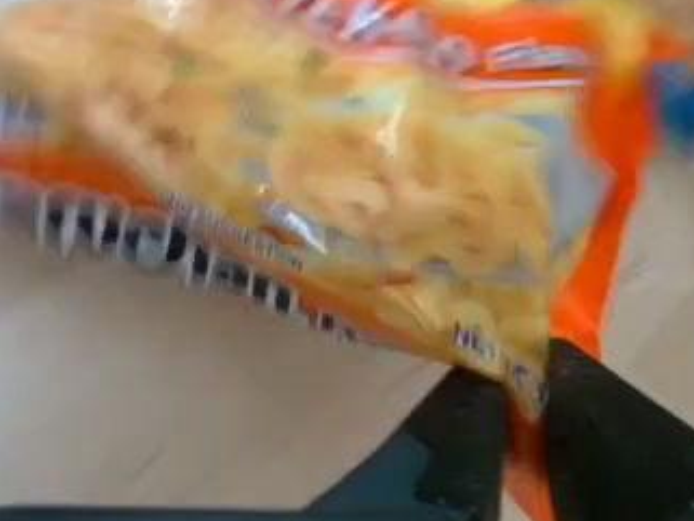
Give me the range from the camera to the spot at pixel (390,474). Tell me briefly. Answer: Depth: 6.5 cm.
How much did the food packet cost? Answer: The photo can't show that.
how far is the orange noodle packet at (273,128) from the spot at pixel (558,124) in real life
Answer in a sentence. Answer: That's roughly 4.6 cm.
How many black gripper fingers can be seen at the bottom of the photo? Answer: There are two black gripper fingers.
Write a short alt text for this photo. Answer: A blurry close-up of an orange and yellow food packet at the tips of a black gripper, above a pale surface.
